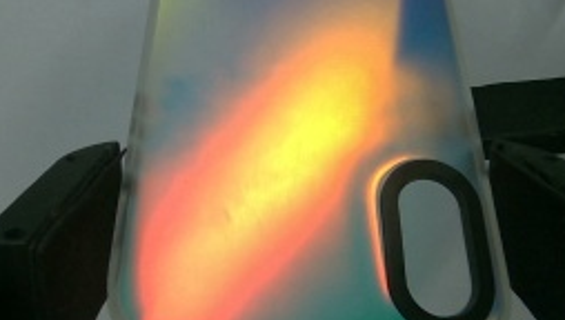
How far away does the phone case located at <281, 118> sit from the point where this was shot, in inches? 4 in.
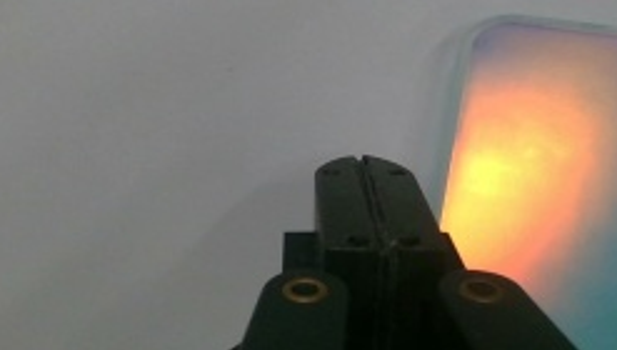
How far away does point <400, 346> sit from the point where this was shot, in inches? 3 in.
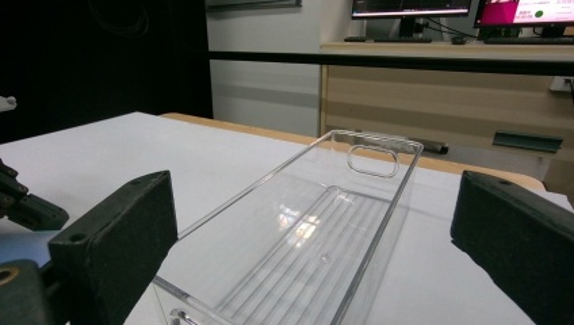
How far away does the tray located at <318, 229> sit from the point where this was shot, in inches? 11 in.
